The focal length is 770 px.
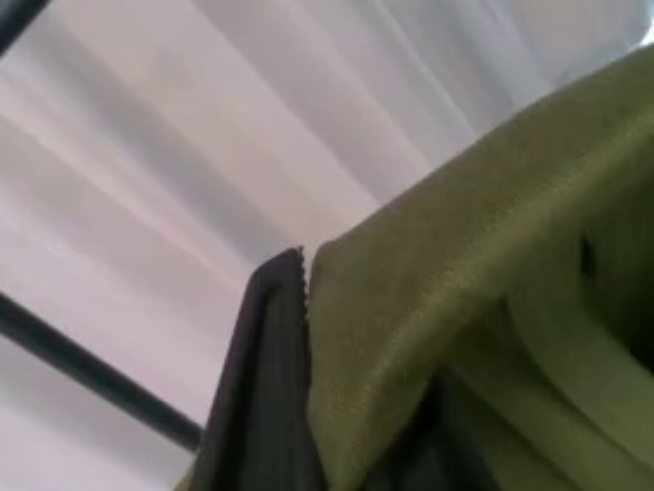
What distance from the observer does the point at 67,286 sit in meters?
1.211

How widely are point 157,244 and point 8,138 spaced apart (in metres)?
0.305

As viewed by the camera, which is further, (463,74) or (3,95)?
(463,74)

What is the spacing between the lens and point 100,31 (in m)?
1.074

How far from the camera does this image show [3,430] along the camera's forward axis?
1.210 metres

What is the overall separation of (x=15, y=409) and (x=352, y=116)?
0.759 metres

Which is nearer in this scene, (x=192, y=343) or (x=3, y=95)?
(x=3, y=95)

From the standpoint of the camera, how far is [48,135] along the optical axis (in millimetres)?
1091

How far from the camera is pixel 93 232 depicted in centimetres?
119.2

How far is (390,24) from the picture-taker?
130.4 cm

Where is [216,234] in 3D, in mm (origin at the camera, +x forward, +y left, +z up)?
(1290, 191, 16)

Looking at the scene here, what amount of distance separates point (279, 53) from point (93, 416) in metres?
0.683

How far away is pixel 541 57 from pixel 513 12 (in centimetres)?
11.4

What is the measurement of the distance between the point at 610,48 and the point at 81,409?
1.220m

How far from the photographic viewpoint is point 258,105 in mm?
1248

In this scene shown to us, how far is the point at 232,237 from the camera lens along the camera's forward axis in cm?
131.6

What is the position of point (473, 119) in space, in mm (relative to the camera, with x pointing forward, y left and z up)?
(1451, -262, 227)

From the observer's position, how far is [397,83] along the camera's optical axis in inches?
54.02

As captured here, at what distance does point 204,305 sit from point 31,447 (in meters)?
0.390

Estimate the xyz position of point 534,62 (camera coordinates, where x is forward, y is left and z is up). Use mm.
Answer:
(1420, -361, 320)
